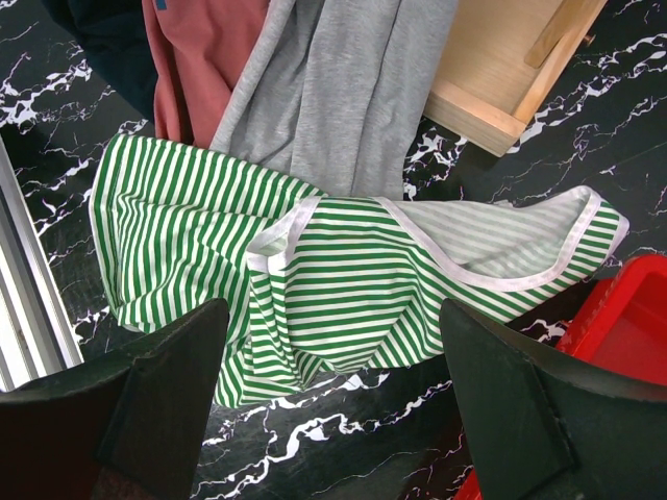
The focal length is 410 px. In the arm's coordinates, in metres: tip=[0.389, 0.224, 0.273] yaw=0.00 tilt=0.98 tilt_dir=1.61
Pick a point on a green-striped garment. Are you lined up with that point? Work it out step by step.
Green-striped garment: pixel (335, 283)
Where the gripper would land, going straight down: (352, 303)
Error right in the picture ≈ -0.014 m
Error up in the picture ≈ 0.016 m
Picture right, in the arm's axes = (cos(yaw), sin(yaw)) = (cos(0.00), sin(0.00)) = (1.000, 0.000)
Picture up, in the arm's axes = (-sin(yaw), cos(yaw)) = (0.000, 1.000)
Move = error right · picture right + error up · picture up = -0.014 · (1.000, 0.000) + 0.016 · (0.000, 1.000) = (-0.014, 0.016) m
New position = tip + move = (0.389, 0.224) + (-0.014, 0.016) = (0.375, 0.240) m
Length of the move = √((-0.014)² + 0.016²) = 0.021 m
Lined up (within 0.02 m)? 0.021 ≥ 0.02, so no
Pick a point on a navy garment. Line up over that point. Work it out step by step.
Navy garment: pixel (107, 28)
Where the gripper would land, going straight down: (352, 303)
Error right in the picture ≈ -0.219 m
Error up in the picture ≈ 0.252 m
Picture right, in the arm's axes = (cos(yaw), sin(yaw)) = (cos(0.00), sin(0.00)) = (1.000, 0.000)
Picture up, in the arm's axes = (-sin(yaw), cos(yaw)) = (0.000, 1.000)
Move = error right · picture right + error up · picture up = -0.219 · (1.000, 0.000) + 0.252 · (0.000, 1.000) = (-0.219, 0.252) m
New position = tip + move = (0.389, 0.224) + (-0.219, 0.252) = (0.170, 0.476) m
Length of the move = √((-0.219)² + 0.252²) = 0.334 m
Already lined up (within 0.02 m)? 0.334 ≥ 0.02, so no
